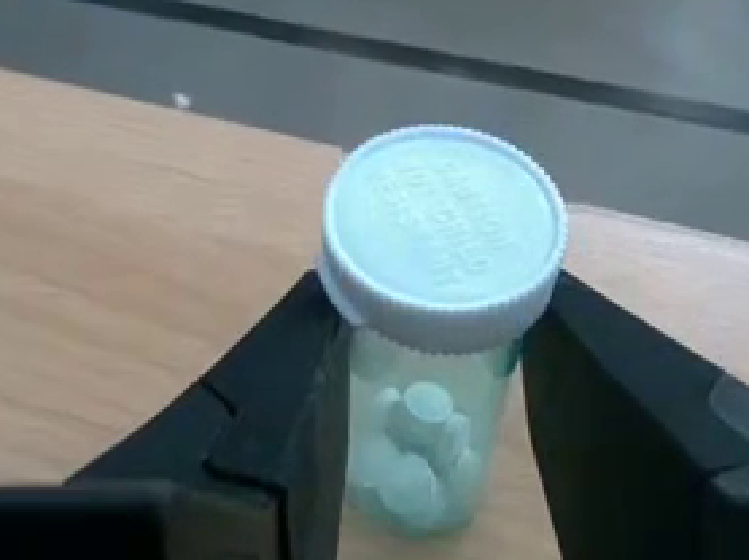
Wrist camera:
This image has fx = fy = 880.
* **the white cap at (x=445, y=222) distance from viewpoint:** 0.09m
